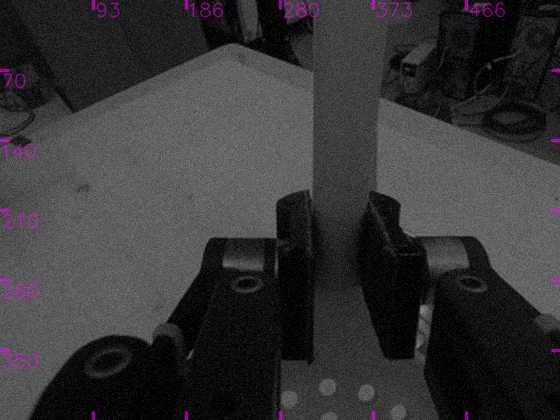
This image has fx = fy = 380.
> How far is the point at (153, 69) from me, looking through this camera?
1915 millimetres
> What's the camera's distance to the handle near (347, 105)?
86 millimetres
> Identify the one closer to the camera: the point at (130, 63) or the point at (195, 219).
the point at (195, 219)
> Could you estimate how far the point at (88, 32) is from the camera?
1705 millimetres
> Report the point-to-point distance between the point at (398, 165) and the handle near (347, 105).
351 millimetres
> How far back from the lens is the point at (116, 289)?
364 millimetres
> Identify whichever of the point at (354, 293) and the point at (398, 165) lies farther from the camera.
the point at (398, 165)
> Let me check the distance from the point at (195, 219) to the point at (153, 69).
1747 millimetres
